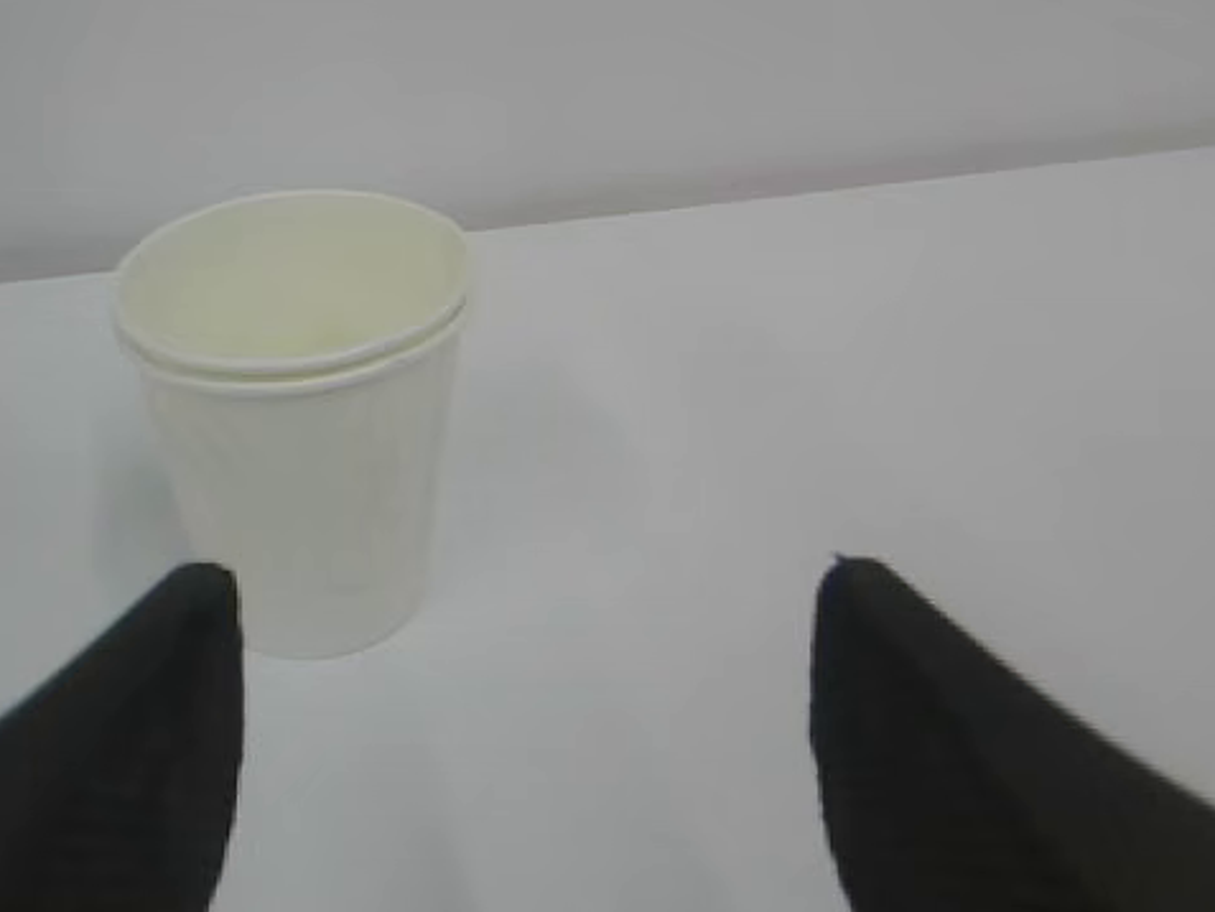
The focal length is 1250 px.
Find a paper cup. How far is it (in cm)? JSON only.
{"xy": [299, 419], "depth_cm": 24.1}
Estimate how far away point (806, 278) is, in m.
0.445
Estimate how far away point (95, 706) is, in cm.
8.8
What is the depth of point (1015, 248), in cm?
46.8
